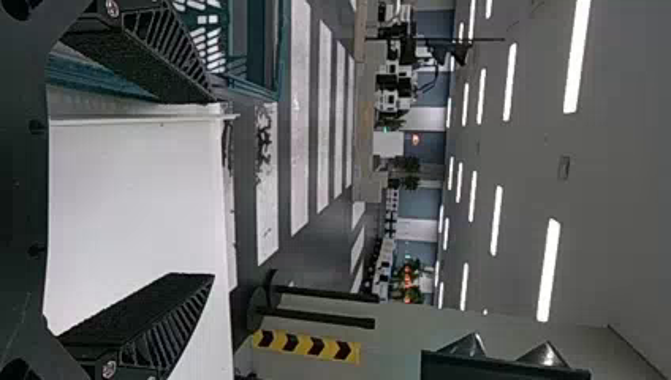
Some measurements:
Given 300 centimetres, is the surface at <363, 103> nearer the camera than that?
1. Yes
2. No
2.
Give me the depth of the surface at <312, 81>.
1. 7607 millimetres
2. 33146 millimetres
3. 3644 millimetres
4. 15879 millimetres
3.
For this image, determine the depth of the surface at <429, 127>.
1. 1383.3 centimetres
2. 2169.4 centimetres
1.
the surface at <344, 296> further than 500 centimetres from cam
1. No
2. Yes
1.
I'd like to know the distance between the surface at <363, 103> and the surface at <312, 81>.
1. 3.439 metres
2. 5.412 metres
1.
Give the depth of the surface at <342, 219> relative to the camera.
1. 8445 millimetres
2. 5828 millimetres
2.
